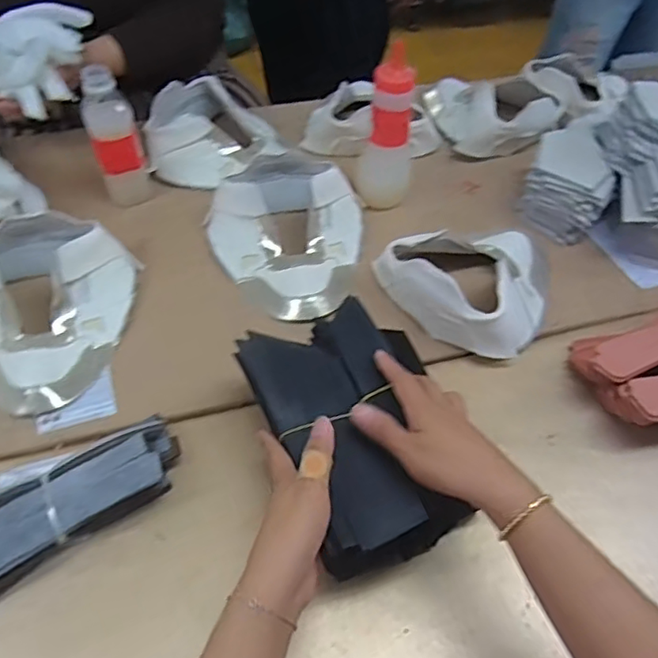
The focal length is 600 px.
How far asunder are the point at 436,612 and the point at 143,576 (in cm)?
23.6

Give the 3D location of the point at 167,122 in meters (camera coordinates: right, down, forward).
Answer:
(-0.209, -0.267, 0.778)

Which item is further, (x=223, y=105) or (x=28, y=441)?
(x=223, y=105)

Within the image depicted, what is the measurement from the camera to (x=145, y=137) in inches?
30.57

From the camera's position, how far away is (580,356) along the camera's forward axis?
0.598 meters

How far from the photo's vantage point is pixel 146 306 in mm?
659

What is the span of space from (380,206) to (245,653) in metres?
0.564

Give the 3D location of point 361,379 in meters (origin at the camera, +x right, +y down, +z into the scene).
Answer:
(0.027, 0.042, 0.508)

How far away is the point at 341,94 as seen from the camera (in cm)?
81.0

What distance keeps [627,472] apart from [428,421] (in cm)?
23.4

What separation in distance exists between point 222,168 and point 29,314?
0.319m

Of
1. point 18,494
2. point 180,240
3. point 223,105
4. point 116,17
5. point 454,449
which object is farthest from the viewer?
point 116,17

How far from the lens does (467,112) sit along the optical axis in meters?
0.859

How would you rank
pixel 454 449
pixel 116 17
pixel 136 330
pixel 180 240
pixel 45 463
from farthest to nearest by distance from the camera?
pixel 116 17 → pixel 180 240 → pixel 136 330 → pixel 45 463 → pixel 454 449

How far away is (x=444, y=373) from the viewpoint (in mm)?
613

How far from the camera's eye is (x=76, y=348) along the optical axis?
1.995 feet

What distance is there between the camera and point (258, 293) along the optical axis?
67.1cm

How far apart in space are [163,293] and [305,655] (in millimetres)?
396

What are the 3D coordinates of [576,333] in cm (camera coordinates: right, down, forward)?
(26.5, 0.5, 64.5)

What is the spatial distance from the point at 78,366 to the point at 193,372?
0.112 meters

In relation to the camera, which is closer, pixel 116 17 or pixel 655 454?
pixel 655 454

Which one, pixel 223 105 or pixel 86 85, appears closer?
pixel 86 85

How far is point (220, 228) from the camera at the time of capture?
2.316 feet
